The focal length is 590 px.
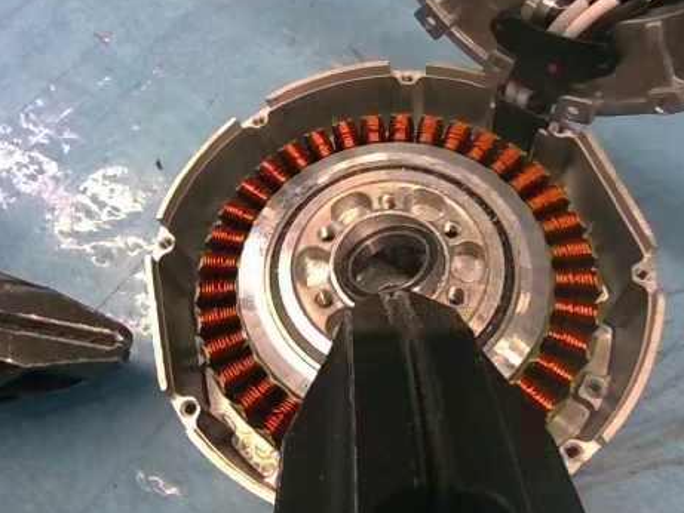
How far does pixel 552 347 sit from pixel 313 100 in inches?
2.79

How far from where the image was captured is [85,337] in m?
0.12

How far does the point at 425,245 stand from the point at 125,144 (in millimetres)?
104

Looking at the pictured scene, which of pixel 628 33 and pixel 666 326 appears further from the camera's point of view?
pixel 666 326

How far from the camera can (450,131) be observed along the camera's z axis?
0.13 meters

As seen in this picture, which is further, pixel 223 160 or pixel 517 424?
pixel 223 160

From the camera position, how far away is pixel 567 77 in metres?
0.11

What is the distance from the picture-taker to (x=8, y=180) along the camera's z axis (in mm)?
169

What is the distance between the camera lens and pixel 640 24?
9.8 cm

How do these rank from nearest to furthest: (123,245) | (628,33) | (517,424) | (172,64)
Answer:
(517,424) < (628,33) < (123,245) < (172,64)

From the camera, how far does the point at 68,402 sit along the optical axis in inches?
5.49

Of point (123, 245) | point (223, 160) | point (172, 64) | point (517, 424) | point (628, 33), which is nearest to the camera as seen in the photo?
point (517, 424)

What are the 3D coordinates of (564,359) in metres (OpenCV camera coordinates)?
(0.041, 0.019, 0.110)

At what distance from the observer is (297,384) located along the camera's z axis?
10.9cm

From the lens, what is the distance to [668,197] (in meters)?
0.15

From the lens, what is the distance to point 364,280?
0.12m

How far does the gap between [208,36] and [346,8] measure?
46mm

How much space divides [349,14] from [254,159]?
0.276ft

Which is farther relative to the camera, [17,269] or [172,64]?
[172,64]

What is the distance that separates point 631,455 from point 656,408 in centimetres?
1.2

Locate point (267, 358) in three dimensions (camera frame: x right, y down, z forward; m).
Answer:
(-0.014, 0.019, 0.111)

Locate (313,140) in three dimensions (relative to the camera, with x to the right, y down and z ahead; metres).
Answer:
(-0.006, -0.026, 0.129)
